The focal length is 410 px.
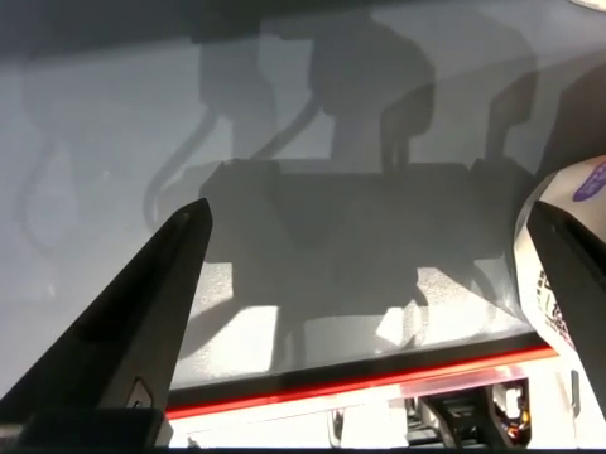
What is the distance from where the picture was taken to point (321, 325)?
163 mm

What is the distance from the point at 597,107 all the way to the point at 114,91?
7.27 inches

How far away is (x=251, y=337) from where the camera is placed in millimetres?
165

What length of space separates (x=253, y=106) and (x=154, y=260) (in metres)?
0.08

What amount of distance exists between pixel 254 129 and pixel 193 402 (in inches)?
4.35

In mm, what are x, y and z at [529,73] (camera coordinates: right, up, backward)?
(87, 59, -152)

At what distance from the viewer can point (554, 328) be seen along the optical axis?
0.447ft

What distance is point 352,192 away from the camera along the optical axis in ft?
0.52

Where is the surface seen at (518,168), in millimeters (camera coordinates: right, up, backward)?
(85, 23, -156)

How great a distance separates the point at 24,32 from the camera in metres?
0.16

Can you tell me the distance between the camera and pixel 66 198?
0.16 meters

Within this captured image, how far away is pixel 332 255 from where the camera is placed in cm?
16.1

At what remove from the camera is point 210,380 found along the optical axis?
16.8cm

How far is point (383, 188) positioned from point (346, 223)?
0.064ft

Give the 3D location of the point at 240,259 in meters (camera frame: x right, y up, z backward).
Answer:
(-0.024, -0.012, -0.162)

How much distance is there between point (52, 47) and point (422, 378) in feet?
0.61

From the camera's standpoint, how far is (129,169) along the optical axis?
161 millimetres

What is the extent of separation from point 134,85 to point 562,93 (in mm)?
162
